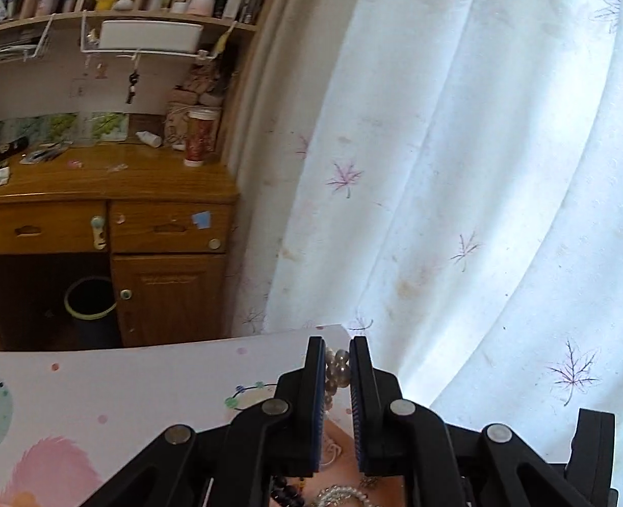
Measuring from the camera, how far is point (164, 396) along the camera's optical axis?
344 mm

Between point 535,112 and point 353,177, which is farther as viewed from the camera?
point 353,177

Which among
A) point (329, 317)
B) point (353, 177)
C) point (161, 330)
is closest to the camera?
point (353, 177)

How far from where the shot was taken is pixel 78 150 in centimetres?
80.1

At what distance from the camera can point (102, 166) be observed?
2.379 feet

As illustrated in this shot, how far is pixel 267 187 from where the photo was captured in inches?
26.09

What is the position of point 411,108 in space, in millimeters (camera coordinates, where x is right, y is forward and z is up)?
(149, 427, 224)

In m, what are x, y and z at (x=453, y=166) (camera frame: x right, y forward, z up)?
(0.162, 0.325, 0.102)

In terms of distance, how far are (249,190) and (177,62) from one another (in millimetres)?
651

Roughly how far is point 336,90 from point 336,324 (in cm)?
40.4

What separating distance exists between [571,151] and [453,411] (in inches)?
14.00

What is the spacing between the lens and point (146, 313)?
0.850 metres

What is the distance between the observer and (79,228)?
0.628 meters

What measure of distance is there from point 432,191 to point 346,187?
0.586ft

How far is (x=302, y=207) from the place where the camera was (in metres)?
0.506

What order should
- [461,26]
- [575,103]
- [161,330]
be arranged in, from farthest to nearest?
[161,330]
[461,26]
[575,103]

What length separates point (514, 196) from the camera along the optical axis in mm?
327

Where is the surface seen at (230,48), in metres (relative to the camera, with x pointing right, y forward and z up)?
(-0.294, 0.902, 0.715)

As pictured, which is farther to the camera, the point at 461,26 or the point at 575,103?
the point at 461,26

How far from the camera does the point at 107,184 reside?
64.9 centimetres

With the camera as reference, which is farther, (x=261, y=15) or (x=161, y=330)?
(x=161, y=330)

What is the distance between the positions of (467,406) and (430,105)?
0.420 meters

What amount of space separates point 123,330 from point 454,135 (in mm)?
999
